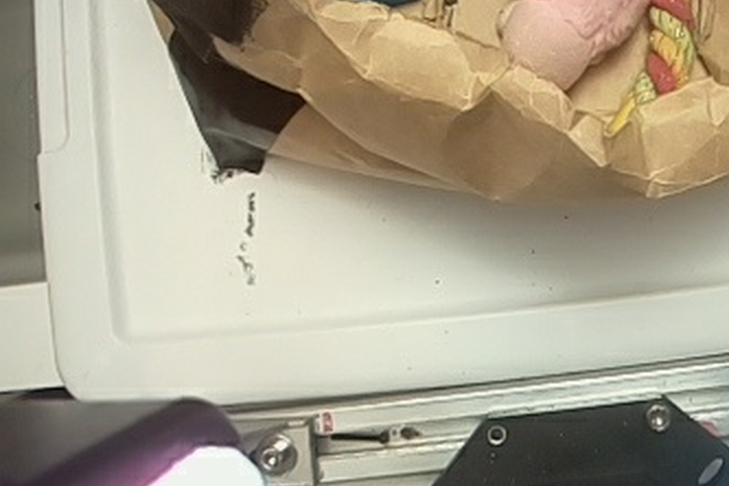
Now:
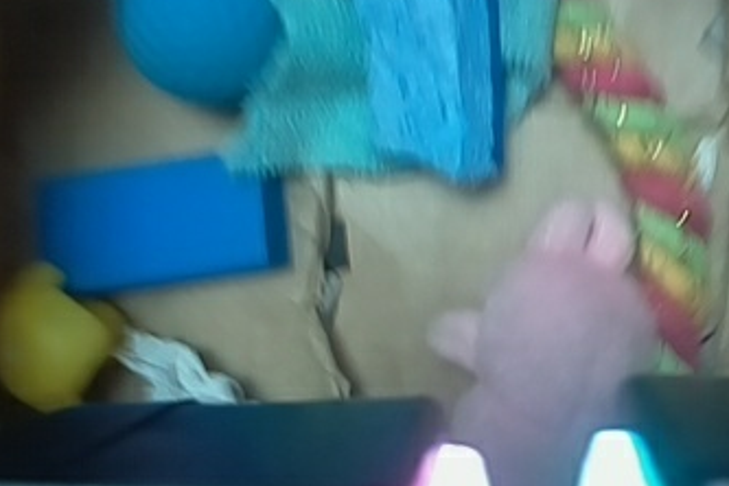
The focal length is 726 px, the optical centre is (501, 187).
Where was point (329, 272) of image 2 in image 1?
[446, 4]
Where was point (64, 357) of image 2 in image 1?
hidden
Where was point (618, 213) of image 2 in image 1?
out of view
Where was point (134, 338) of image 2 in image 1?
hidden
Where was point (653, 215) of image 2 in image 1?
out of view
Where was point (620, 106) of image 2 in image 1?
out of view
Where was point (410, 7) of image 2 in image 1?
out of view
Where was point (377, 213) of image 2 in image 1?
out of view
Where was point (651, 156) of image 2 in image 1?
out of view
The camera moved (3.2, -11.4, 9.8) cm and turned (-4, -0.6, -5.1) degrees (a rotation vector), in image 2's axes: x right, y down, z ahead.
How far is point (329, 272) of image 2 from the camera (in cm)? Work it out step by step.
Same point in image 1: (446, 4)
Lens distortion: small
Without the rotation = (446, 4) rotated by (4, 0.6, 5.1) degrees = (472, -55)
Disparity in y = -55 − 272 = -327 px
Pixels from centre = -55 − 187 = -242 px
Depth = (focal length × move down − pixels from centre × move ahead) / disparity = (726 × (-11.4) − (-242) × 9.8) / (-327) = (-8276.4 − (-2371.6)) / (-327) = -5904.8 / (-327) = 18.1 cm
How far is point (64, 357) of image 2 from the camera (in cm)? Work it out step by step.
Same point in image 1: hidden, so can't triangulate
Depth ≈ 16.5 cm
